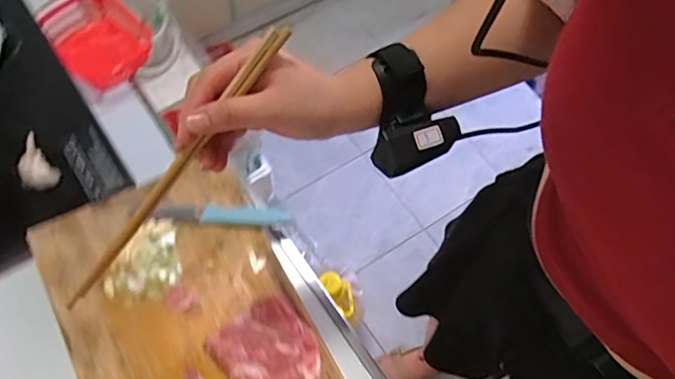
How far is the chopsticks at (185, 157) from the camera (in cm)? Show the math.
Edges: (284, 26), (71, 308)
Real span: about 25.6 cm
Apparent span = sqrt((284 - 71)^2 + (308 - 26)^2) = 353 px
Focal length: about 520 px
Distance from the camera = focal length * real span / apparent span = 520 * 25.6 / 353 = 37.7 cm
